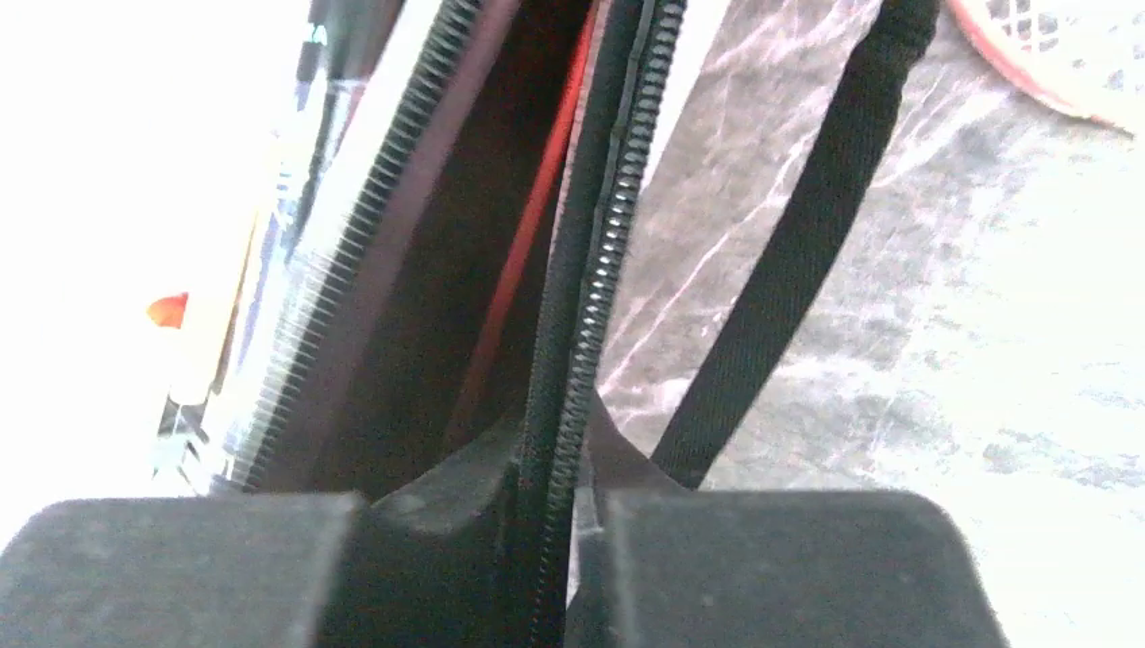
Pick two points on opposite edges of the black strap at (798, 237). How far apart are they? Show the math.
Actual span ≈ 2.8 cm
Endpoints: (775, 226), (837, 257)
Span in pixels = √((837 - 775)² + (257 - 226)²) = 69 px
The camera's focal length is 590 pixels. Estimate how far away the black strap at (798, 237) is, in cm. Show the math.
Distance = focal length × actual span / span in pixels = 590 × 2.8 / 69 = 23.9 cm
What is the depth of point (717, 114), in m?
0.262
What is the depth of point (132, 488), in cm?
55.8
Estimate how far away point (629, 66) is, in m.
0.079
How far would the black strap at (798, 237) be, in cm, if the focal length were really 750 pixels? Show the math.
Distance = focal length × actual span / span in pixels = 750 × 2.8 / 69 = 30.4 cm
